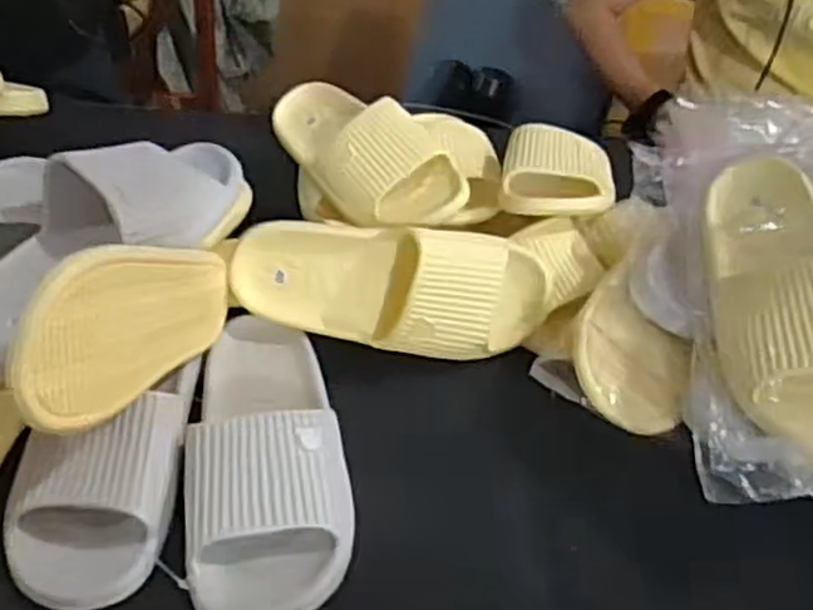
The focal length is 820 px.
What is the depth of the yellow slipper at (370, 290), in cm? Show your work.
Opposite edges: (228, 269), (548, 305)
Actual span across the line of sight ≈ 26.4 cm
Span in the image = √((548 − 228)² + (305 − 269)²) = 322 px
Depth = focal length × actual span / span in the image = 820 × 26.4 / 322 = 67.2 cm
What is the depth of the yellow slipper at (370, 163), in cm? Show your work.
Opposite edges: (298, 85), (432, 225)
Actual span across the line of sight ≈ 18.7 cm
Span in the image = √((432 − 298)² + (225 − 85)²) = 194 px
Depth = focal length × actual span / span in the image = 820 × 18.7 / 194 = 79.0 cm
